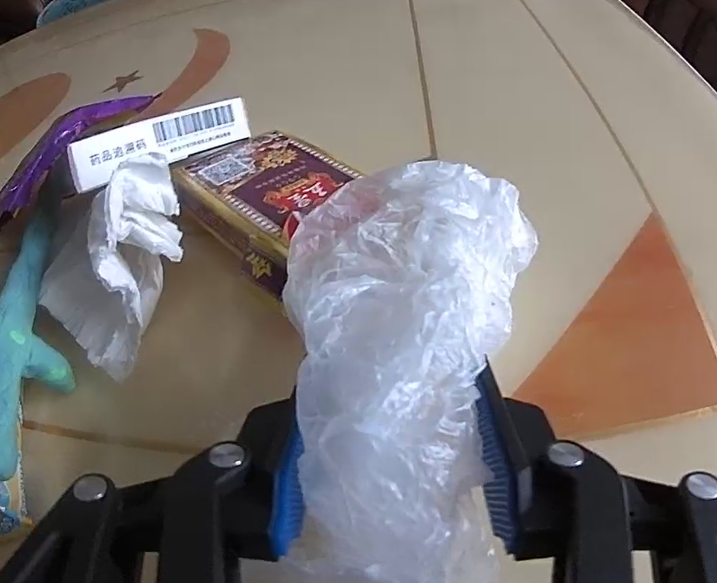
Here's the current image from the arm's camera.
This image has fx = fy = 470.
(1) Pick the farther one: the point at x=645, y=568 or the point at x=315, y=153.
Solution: point at x=315, y=153
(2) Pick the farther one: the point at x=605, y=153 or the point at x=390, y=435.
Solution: point at x=605, y=153
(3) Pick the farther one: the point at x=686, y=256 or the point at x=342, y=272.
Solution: point at x=686, y=256
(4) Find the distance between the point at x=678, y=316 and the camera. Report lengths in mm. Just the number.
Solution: 147
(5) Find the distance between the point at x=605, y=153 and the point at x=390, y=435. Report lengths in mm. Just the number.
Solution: 192
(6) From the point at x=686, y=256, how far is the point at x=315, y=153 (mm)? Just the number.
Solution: 167
